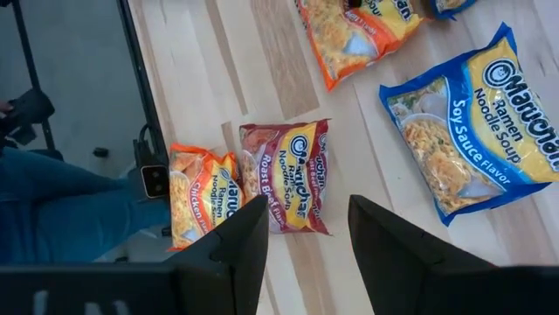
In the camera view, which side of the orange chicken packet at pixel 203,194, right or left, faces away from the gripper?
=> left
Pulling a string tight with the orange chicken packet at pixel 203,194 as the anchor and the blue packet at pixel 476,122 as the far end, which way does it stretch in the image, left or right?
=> right
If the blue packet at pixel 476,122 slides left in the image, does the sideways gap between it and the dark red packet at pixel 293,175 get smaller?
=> yes
